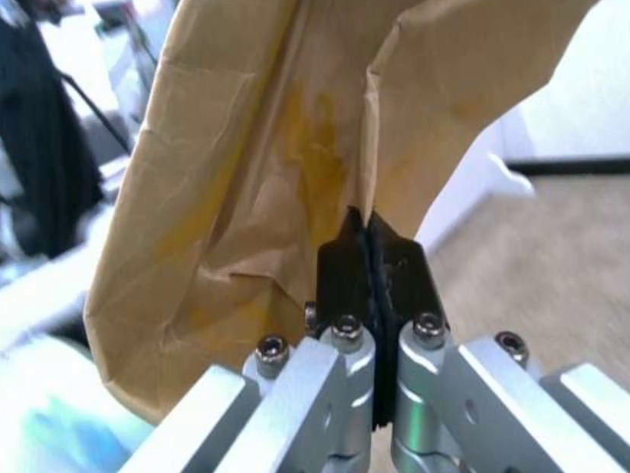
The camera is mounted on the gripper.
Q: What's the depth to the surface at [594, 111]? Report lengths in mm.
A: 1049 mm
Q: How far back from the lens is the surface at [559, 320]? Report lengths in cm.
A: 72.9 cm
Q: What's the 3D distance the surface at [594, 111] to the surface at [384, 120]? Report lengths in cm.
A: 122.6 cm
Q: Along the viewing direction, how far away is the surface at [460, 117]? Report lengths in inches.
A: 5.9 in
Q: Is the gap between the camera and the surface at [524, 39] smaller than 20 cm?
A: Yes
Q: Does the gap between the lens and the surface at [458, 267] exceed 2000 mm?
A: No
